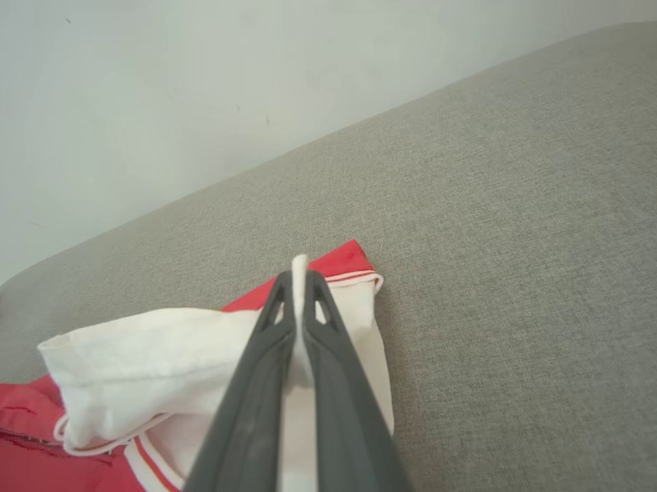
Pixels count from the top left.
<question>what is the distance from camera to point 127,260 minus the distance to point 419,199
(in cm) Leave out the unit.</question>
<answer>10.6</answer>
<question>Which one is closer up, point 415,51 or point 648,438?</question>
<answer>point 648,438</answer>
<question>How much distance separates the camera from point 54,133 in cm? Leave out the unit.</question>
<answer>51.1</answer>
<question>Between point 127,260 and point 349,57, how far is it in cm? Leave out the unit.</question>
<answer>37.5</answer>
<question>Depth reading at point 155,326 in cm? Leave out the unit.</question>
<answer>11.5</answer>
